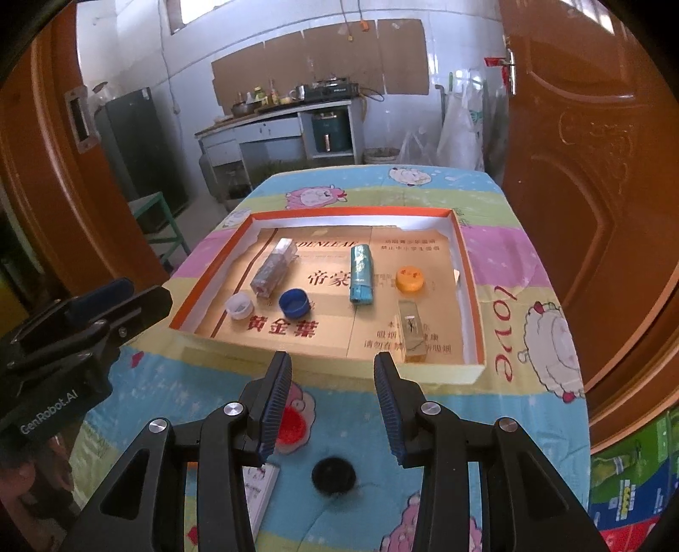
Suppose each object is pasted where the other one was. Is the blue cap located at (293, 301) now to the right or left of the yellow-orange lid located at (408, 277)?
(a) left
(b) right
(b) right
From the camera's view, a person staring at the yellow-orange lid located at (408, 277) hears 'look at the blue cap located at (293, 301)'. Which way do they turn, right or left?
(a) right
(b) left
(b) left
